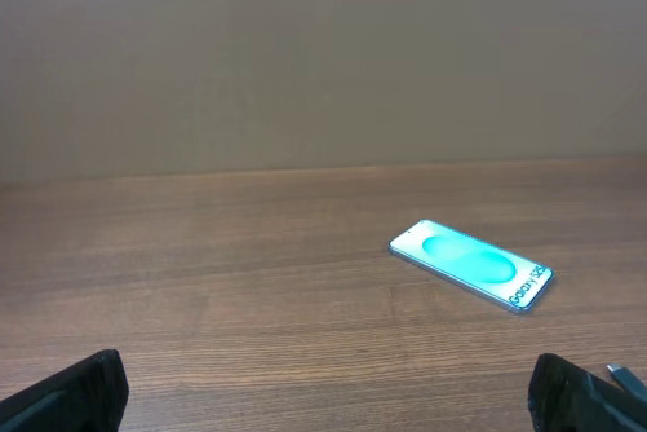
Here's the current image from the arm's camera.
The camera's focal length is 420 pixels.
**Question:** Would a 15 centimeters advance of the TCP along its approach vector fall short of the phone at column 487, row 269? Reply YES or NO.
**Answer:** YES

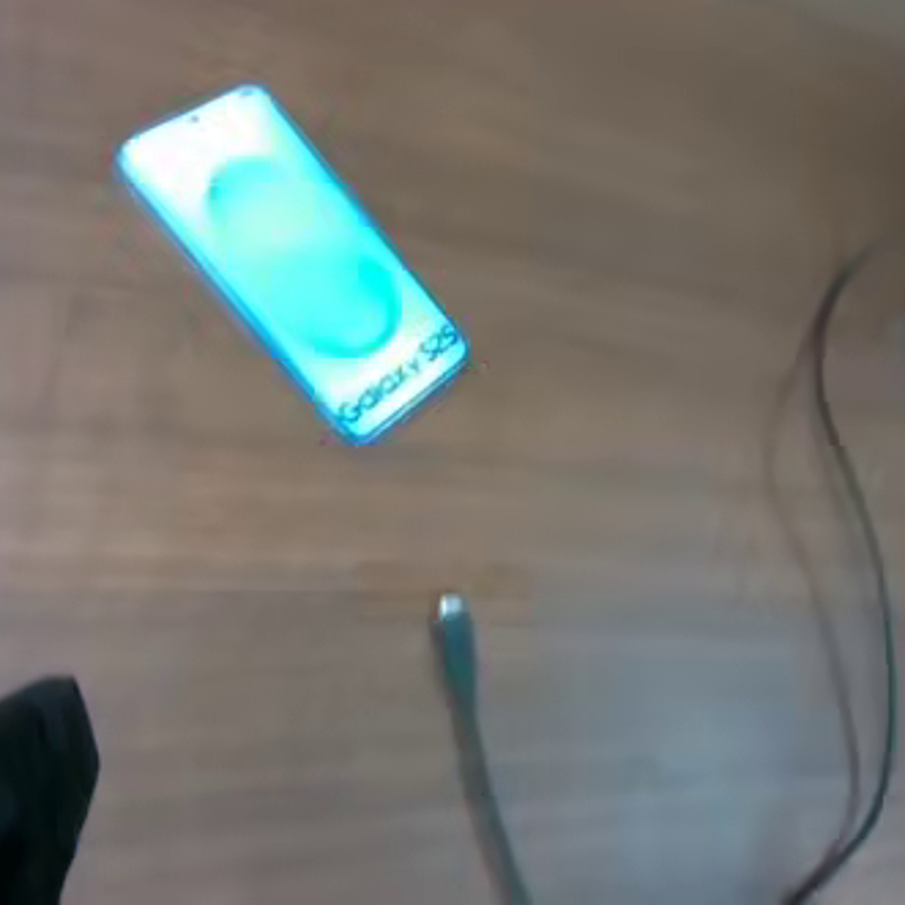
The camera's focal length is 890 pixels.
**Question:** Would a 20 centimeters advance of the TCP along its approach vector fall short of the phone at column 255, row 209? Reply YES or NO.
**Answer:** YES

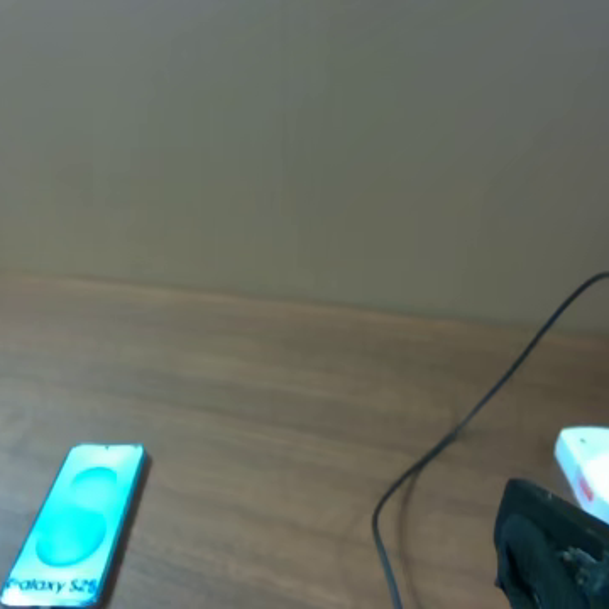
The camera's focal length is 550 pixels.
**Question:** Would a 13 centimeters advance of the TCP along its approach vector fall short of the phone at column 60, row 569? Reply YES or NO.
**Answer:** YES

